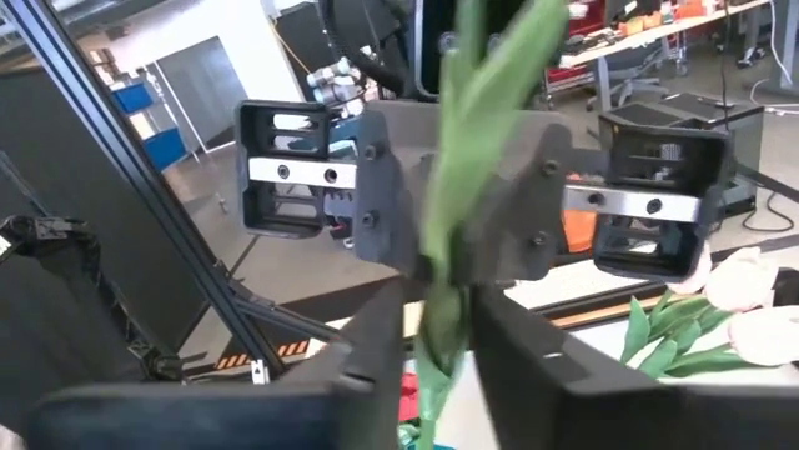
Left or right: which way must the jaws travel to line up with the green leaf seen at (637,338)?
Right
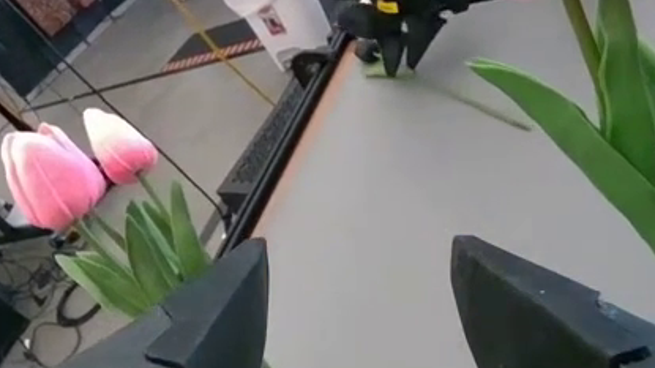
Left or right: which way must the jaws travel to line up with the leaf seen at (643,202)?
Right
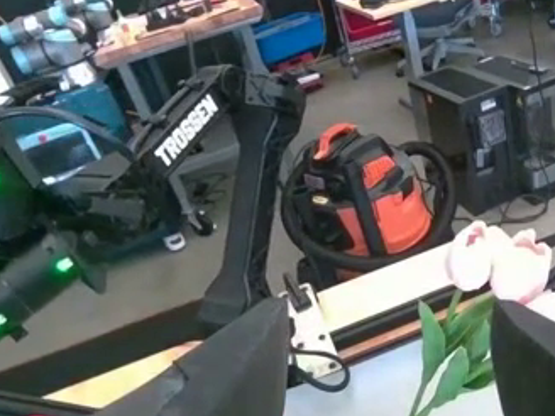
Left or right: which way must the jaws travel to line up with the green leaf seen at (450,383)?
Right
